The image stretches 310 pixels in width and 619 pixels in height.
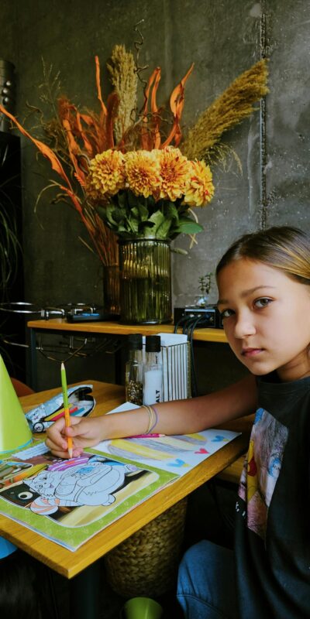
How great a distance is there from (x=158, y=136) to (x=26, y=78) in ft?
4.94

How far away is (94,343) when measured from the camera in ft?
6.68

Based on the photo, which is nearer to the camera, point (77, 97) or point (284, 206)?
point (284, 206)

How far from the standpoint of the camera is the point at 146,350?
96 cm

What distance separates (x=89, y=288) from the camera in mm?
2285

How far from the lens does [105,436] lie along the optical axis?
0.74m

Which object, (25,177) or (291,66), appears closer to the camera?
(291,66)

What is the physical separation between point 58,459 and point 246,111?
4.98 feet

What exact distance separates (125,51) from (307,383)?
2045 mm

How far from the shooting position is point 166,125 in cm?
188

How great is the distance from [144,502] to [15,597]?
38 cm

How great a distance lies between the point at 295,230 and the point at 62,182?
6.72 feet

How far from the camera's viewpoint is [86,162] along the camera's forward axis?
1.85 metres

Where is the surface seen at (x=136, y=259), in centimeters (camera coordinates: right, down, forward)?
(-6, -17, 129)

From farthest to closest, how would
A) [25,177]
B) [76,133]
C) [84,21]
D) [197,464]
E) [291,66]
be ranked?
[25,177], [84,21], [76,133], [291,66], [197,464]

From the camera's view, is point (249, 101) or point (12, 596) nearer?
point (12, 596)

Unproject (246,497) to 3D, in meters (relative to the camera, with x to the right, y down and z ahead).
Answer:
(0.17, 0.34, 0.69)

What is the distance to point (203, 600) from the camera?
0.68 metres

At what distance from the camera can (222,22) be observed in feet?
5.59

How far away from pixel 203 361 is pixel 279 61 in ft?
4.30

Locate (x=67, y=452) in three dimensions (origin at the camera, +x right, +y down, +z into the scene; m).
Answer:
(-0.15, 0.25, 0.67)

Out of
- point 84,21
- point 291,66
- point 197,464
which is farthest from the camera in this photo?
point 84,21

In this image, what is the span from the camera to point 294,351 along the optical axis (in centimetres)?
61
